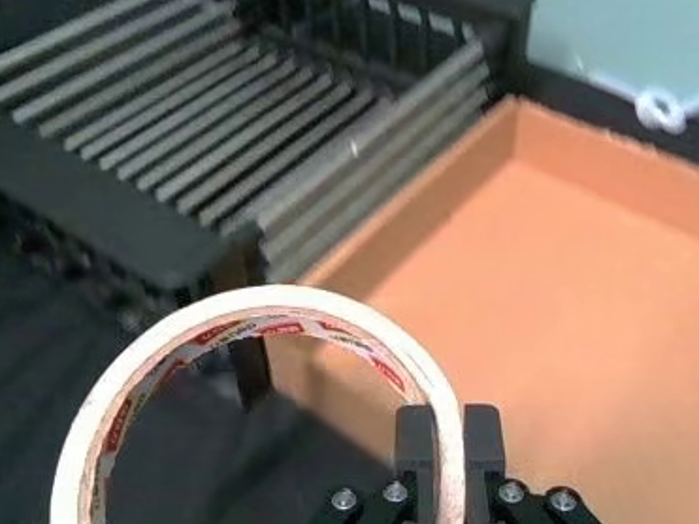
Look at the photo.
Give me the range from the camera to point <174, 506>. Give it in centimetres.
Roughly 29.1cm from the viewpoint.
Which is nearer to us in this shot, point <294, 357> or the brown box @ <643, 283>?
Point <294, 357> is in front.
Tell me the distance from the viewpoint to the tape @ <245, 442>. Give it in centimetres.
Estimated at 30.8cm.
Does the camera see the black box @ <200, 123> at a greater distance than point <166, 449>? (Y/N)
Y.
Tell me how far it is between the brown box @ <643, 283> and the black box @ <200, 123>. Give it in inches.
Around 10.6in, point to point.
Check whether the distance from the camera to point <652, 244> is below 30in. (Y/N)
Y.
